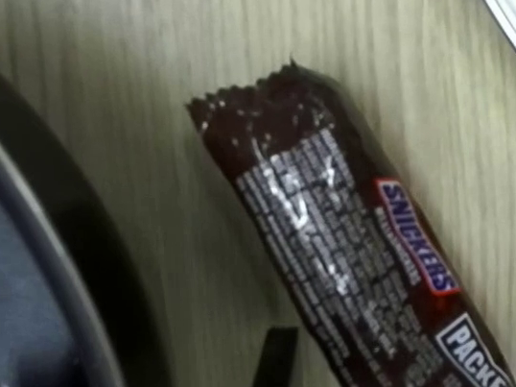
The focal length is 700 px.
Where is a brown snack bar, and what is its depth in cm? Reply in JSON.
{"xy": [387, 312], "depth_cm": 15.6}
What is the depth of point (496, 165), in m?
0.171
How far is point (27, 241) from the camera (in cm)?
12.2
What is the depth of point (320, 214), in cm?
15.0
